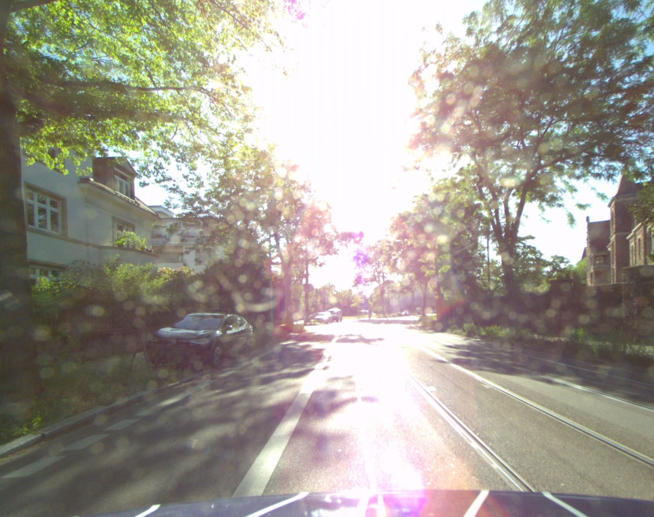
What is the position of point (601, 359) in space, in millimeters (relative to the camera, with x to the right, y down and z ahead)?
(7497, 2675, 8468)

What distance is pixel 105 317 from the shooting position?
14632 millimetres

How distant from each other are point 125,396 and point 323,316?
36515 mm

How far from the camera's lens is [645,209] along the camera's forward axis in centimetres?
1445

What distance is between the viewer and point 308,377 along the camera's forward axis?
882 cm

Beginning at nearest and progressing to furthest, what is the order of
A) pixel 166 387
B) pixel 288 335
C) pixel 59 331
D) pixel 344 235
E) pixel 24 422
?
pixel 24 422
pixel 166 387
pixel 59 331
pixel 288 335
pixel 344 235

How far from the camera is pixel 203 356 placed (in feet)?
32.2

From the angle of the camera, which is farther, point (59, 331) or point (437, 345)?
point (437, 345)

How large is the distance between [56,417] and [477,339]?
1714 centimetres

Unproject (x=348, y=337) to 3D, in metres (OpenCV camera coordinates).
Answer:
(1.38, 4.75, 20.45)

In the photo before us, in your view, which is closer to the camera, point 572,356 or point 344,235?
point 572,356

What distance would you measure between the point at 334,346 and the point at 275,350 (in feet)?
8.67

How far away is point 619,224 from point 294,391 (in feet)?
213

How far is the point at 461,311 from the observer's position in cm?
3184

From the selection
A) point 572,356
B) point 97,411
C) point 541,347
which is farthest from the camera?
point 541,347

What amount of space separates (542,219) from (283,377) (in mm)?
16293

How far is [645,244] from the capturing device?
38.9m

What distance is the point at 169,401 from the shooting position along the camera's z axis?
717 centimetres

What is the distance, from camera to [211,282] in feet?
93.0

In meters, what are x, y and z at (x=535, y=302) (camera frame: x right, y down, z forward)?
(11.77, 2.41, 18.42)

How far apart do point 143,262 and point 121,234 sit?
2237 millimetres

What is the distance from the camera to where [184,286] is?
2566 centimetres

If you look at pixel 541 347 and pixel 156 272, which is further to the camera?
pixel 156 272
